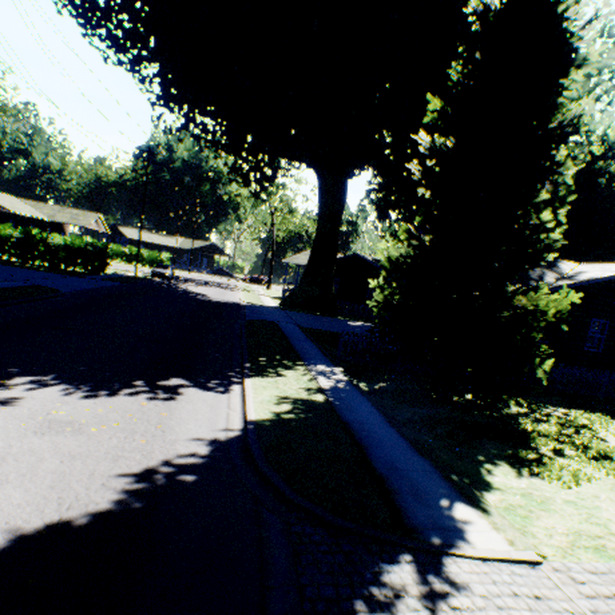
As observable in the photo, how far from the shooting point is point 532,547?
526cm

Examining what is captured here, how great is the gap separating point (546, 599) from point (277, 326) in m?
19.9

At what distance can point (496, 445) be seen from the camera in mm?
9459

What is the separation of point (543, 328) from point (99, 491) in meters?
20.8

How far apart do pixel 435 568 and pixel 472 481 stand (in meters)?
3.09

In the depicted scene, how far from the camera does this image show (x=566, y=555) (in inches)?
208

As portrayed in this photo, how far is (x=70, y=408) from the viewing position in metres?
7.79

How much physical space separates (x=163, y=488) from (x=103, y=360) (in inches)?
270

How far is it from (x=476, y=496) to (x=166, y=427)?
5.40m

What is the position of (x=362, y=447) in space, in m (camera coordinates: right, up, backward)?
(1.05, -2.66, -7.81)

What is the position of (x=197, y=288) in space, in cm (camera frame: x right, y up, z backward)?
(-1119, 175, -4501)

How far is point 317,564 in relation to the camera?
4386 millimetres

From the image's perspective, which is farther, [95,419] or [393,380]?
[393,380]

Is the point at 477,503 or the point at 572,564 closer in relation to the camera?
the point at 572,564

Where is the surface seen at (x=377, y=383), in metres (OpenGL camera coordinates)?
(2.39, -2.59, -14.12)

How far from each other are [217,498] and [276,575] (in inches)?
62.2

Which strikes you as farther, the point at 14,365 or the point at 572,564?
the point at 14,365

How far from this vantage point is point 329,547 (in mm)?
4718

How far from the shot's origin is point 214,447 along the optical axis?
7.09 m

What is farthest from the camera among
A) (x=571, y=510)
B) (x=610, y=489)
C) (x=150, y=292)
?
(x=150, y=292)

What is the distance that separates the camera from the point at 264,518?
5.14 meters

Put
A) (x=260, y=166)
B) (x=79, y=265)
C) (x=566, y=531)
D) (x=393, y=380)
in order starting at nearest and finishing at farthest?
(x=566, y=531), (x=393, y=380), (x=260, y=166), (x=79, y=265)

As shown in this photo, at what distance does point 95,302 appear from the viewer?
21.9 meters
